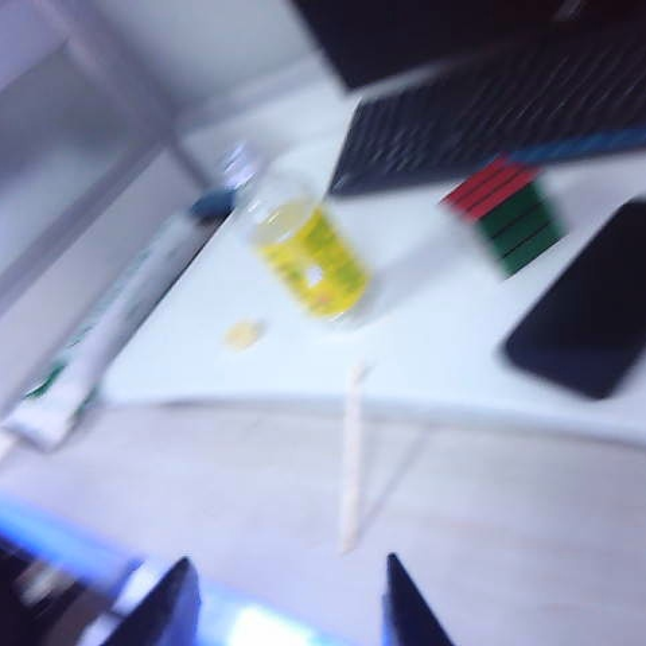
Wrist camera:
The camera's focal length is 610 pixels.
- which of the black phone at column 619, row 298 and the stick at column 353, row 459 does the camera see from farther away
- The stick.
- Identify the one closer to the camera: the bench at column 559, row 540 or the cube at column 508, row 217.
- The bench.
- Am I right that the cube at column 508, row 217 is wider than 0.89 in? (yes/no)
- Yes.
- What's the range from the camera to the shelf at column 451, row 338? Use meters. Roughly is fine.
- 0.45 m.
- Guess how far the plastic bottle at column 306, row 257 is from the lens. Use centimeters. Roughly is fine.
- 47 cm.
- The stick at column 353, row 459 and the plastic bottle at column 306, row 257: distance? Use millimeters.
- 169 mm.
